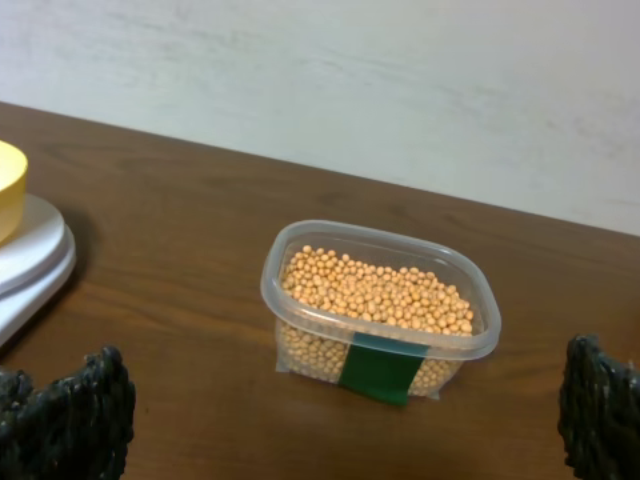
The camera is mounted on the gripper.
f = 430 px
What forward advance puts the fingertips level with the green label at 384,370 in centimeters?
~14.3 cm
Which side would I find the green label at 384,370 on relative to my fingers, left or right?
right
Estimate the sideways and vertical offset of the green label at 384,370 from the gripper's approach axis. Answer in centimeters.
right by 2.8 cm, down by 11.9 cm
